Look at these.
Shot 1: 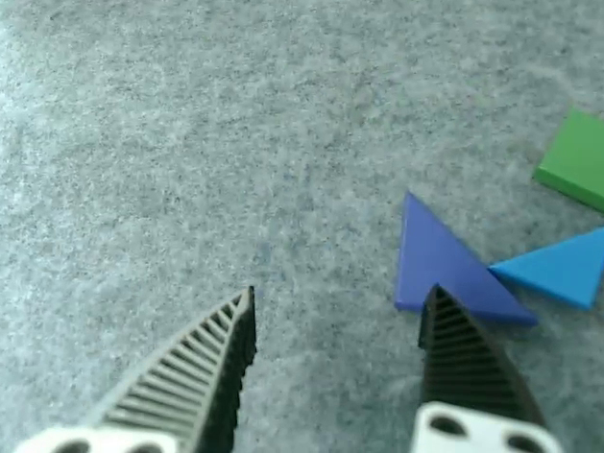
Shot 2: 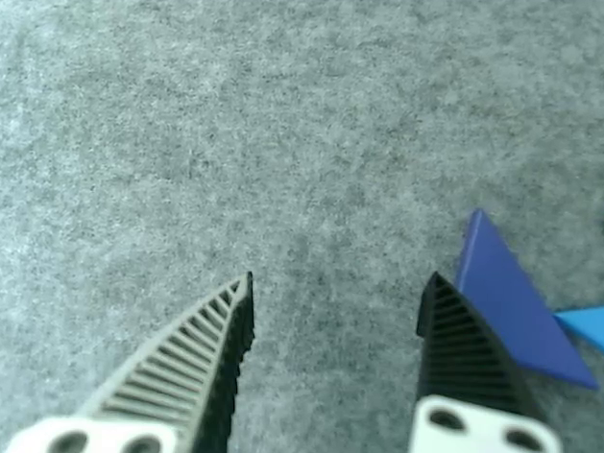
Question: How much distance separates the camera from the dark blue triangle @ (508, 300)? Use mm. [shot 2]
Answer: 126

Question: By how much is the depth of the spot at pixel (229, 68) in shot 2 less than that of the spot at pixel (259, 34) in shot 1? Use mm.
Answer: 36

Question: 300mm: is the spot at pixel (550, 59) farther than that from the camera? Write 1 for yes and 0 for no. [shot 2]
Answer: 0

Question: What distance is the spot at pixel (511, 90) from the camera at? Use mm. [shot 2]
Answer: 159

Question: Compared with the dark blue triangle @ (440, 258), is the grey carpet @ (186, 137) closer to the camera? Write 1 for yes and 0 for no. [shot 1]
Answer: 0

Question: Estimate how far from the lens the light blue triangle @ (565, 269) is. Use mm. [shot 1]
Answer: 137

